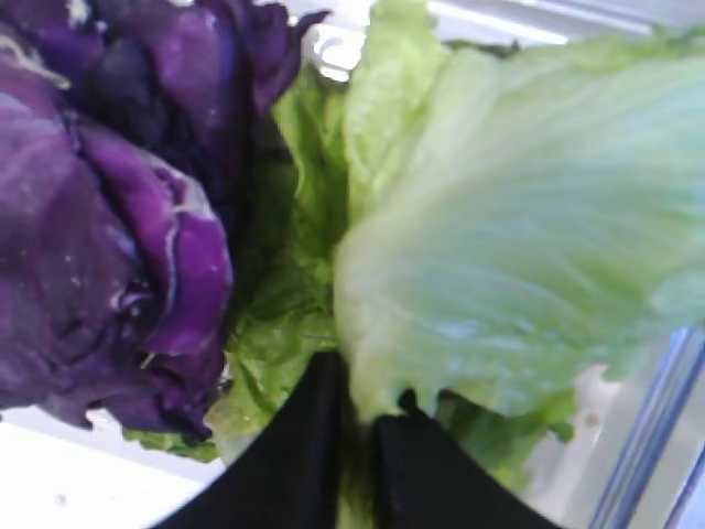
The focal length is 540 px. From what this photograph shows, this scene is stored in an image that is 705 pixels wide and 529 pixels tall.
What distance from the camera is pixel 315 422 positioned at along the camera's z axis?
3.46 inches

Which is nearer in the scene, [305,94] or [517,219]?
[517,219]

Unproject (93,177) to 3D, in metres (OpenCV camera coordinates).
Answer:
(-0.047, -0.012, 0.096)

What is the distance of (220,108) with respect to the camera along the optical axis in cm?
10.7

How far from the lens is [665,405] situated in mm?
139

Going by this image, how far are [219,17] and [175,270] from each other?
0.160 feet

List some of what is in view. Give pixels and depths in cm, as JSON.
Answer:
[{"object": "lettuce leaf", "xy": [518, 244], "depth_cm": 9.0}, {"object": "cabbage", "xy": [98, 220], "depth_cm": 9.7}]

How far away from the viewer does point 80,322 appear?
104 mm

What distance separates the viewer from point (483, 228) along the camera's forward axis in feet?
0.296

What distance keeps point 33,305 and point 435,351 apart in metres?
0.079

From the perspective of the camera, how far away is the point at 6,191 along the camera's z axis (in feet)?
0.319

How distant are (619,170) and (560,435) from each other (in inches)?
3.21

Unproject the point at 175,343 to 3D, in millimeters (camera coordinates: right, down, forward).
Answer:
(-37, 19, 110)

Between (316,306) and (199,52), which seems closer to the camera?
(199,52)

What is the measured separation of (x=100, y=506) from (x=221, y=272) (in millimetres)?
111

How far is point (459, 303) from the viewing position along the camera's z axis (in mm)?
91

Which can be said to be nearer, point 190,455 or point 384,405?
point 384,405

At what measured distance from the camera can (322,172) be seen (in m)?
0.121
